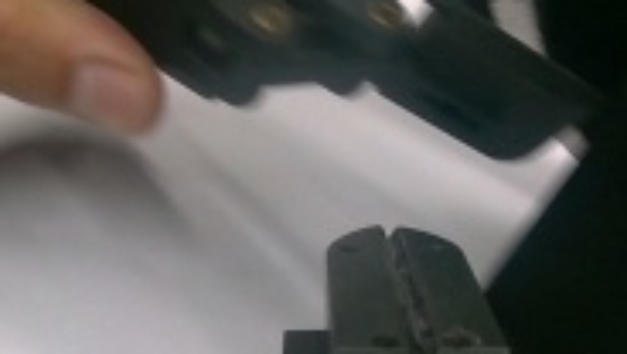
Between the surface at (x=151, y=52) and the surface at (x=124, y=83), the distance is 0.7cm.
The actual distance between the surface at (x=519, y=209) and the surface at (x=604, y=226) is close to 8.4cm.
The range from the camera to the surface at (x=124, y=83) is 13.1cm.
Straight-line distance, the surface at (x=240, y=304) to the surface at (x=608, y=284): 9.4cm.
